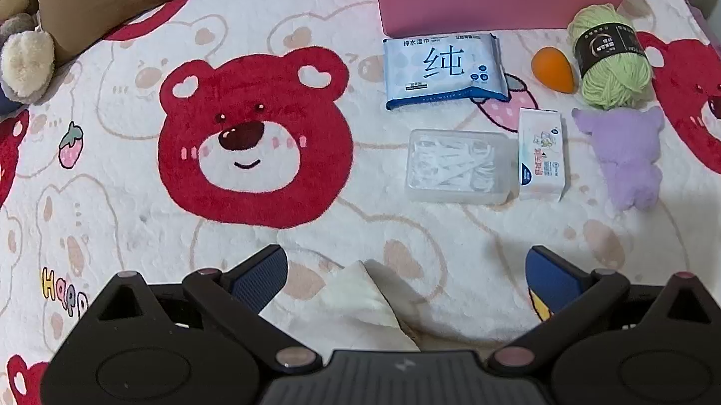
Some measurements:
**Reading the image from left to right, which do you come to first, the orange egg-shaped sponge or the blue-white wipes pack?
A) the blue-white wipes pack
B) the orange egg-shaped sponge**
A) the blue-white wipes pack

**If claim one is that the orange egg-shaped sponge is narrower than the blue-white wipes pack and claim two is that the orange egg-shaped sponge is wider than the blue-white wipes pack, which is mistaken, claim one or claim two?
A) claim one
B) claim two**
B) claim two

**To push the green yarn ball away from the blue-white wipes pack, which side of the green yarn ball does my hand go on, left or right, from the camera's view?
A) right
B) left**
B) left

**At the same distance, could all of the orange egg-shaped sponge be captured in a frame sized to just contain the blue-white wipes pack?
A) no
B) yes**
B) yes

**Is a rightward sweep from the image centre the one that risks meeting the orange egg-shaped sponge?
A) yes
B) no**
A) yes

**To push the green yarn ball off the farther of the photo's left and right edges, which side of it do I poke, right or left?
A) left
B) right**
B) right

